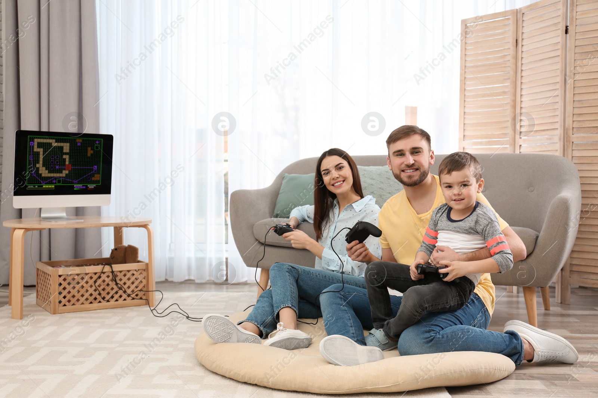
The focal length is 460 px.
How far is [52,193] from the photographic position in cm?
245

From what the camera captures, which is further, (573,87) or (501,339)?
(573,87)

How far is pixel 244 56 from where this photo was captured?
3.26 m

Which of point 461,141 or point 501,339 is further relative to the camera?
point 461,141

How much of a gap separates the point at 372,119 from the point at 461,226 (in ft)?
6.40

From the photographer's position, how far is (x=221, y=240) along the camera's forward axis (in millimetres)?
3293

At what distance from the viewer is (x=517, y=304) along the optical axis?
8.18ft

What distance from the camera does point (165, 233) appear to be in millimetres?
3285

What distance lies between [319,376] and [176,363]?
55cm

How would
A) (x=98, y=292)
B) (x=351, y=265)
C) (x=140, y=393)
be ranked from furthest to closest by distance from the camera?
(x=98, y=292)
(x=351, y=265)
(x=140, y=393)

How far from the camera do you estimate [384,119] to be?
3.26 metres

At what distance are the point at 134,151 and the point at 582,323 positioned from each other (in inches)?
114

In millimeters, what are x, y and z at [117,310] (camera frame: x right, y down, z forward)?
(-916, 566, 2299)

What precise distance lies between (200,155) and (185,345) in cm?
179

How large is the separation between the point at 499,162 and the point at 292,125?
142 centimetres

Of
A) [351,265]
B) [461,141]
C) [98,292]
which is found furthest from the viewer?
[461,141]

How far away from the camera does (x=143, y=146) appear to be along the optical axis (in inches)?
129

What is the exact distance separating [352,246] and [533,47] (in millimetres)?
1990

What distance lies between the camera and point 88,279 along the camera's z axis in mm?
2307

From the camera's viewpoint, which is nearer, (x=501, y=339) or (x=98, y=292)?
(x=501, y=339)

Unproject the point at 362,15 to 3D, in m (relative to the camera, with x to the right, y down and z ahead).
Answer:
(0.45, -1.31, 3.24)

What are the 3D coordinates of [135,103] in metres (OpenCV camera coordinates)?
(-1.17, -0.68, 3.27)

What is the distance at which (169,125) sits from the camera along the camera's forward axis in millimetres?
3283
